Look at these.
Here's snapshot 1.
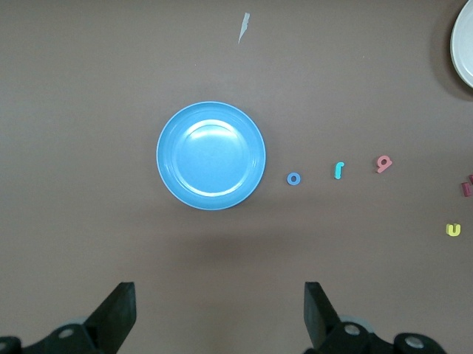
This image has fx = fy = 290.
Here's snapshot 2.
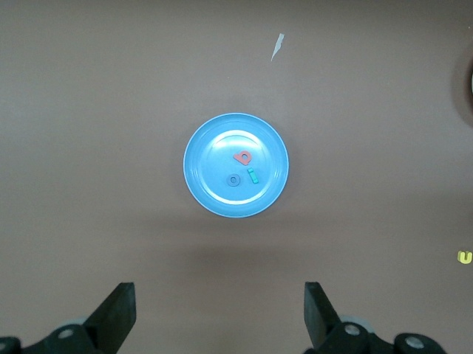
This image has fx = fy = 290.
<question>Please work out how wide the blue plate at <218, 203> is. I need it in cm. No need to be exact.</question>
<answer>20 centimetres.</answer>
